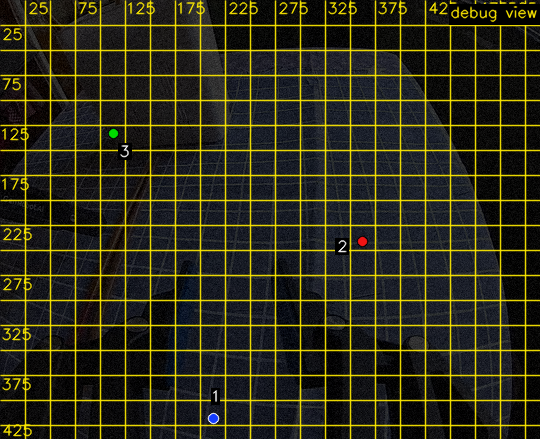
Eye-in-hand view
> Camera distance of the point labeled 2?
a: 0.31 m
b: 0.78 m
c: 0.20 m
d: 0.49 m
c
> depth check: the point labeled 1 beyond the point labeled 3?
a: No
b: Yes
a
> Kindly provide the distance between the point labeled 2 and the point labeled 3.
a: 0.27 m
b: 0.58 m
a
